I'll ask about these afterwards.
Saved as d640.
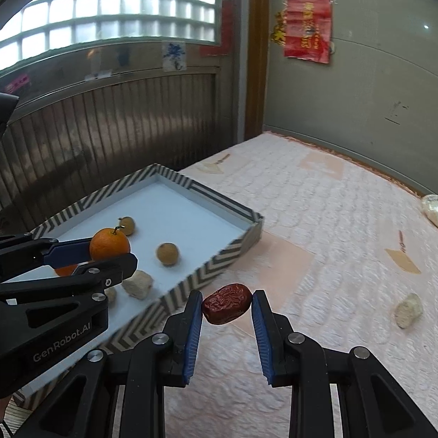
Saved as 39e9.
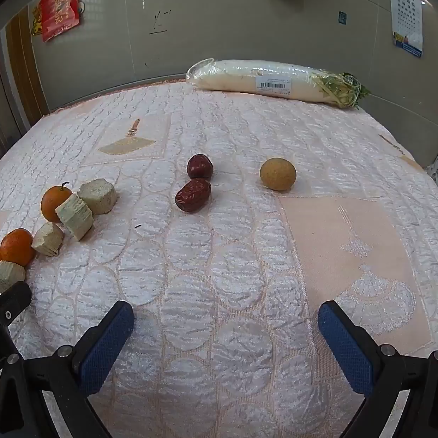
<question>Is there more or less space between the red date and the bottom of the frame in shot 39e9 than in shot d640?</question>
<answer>More</answer>
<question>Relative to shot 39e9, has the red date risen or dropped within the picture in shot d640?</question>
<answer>Dropped</answer>
